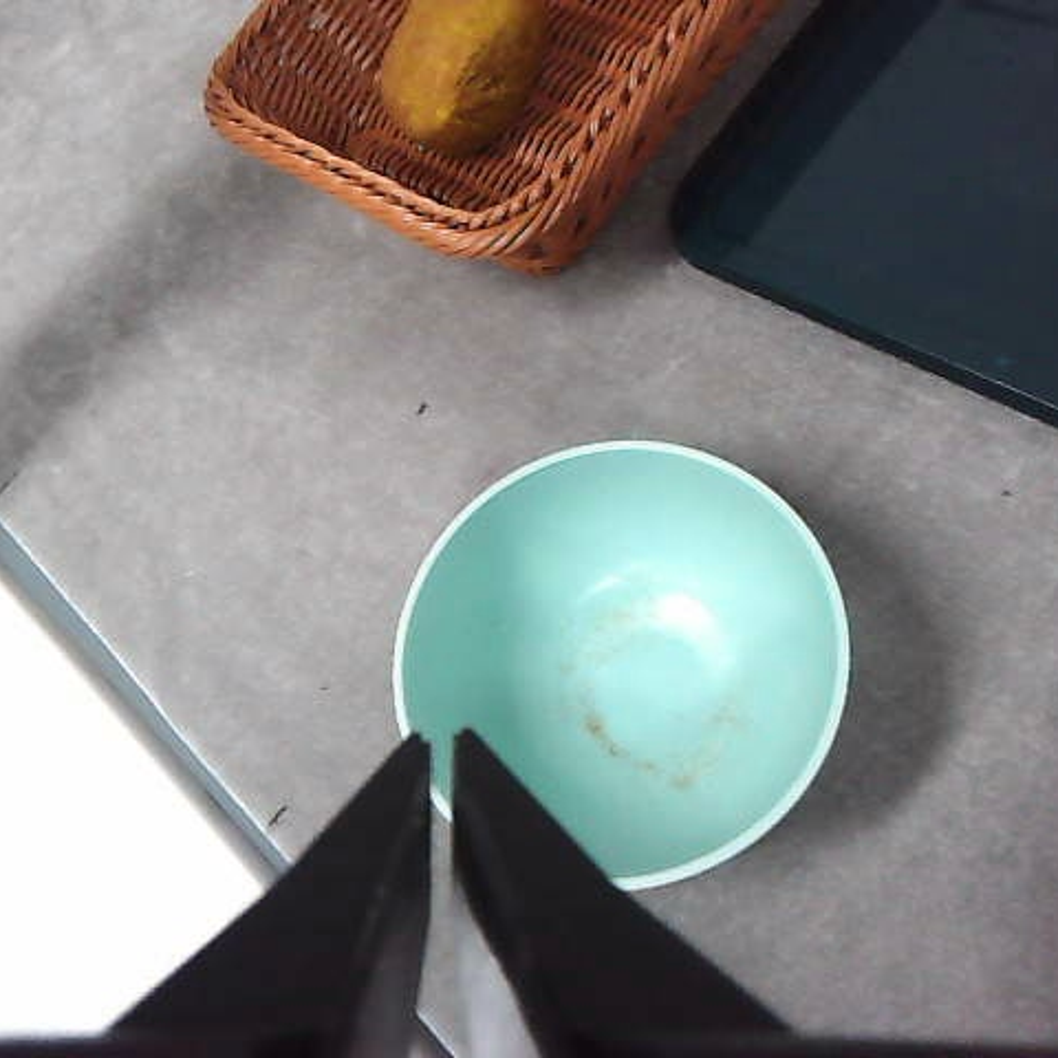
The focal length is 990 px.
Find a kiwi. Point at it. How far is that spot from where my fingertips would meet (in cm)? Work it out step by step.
Where the fingertips would meet: at (444, 764), depth ≈ 12.3 cm
Kiwi: at (463, 67), depth ≈ 36.9 cm
Ahead = object depth − fingertip depth = 36.9 − 12.3 = 24.6 cm
Right of the fingertips ≈ 0.9 cm
Down from the fingertips ≈ -19.9 cm
Straight-line distance = √(ahead² + right² + down²) = √(24.6² + 0.9² + (-19.9)²) = 31.7 cm
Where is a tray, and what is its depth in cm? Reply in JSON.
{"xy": [948, 199], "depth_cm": 32.2}
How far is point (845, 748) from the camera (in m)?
0.279
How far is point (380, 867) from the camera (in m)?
0.088
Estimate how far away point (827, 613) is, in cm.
25.5
